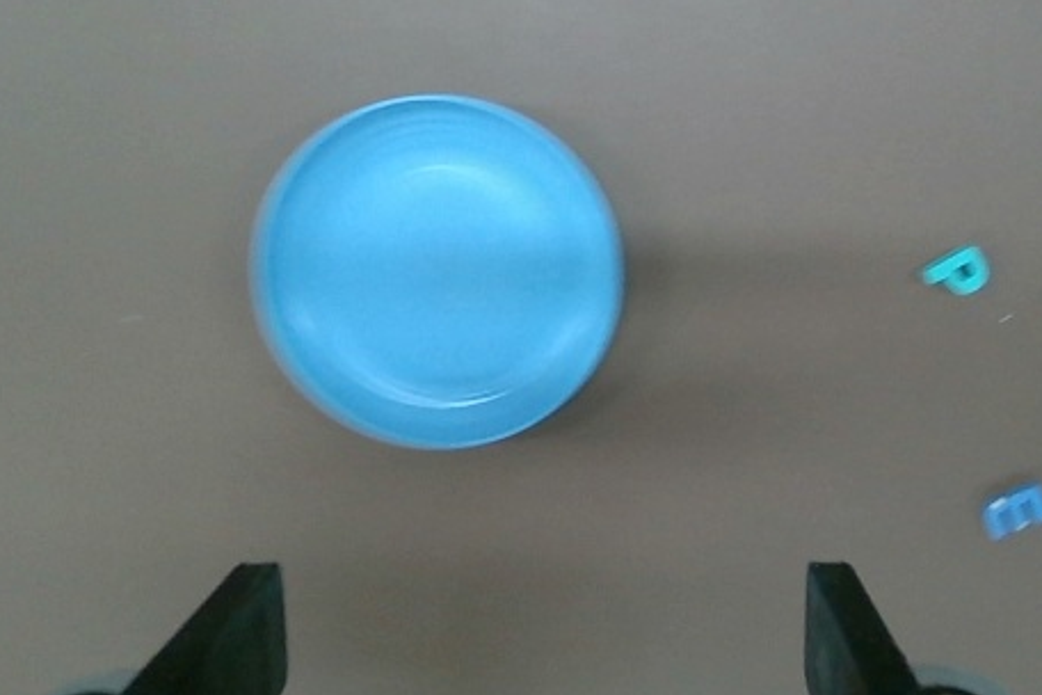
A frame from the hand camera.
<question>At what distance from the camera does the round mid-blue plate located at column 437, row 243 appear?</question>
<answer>Roughly 500 mm from the viewpoint.</answer>
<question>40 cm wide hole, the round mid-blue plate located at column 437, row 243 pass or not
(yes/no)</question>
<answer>Yes</answer>
